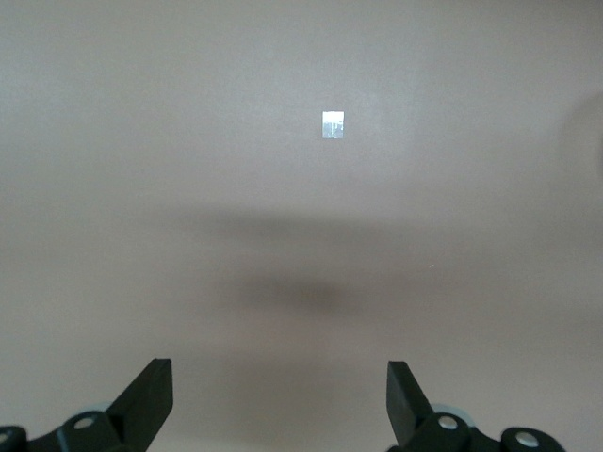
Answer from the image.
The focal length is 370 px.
### Give the depth of the surface at (268, 216) relative to the camera. Answer in a sentence.
Relative to the camera, the surface at (268, 216) sits at a depth of 44.0 centimetres.

### From where the camera is, is the surface at (273, 412) the more distant one compared to the surface at (504, 33)? Yes or no?
Yes

### Depth to the surface at (180, 180), please. Answer in a sentence.
In this image, the depth of the surface at (180, 180) is roughly 43.4 centimetres.

### Which has the lower depth value, the surface at (317, 163) or the surface at (34, 382)? Answer in a sentence.
Looking at the surface at (317, 163) and the surface at (34, 382), the camera sits closer to the surface at (317, 163).

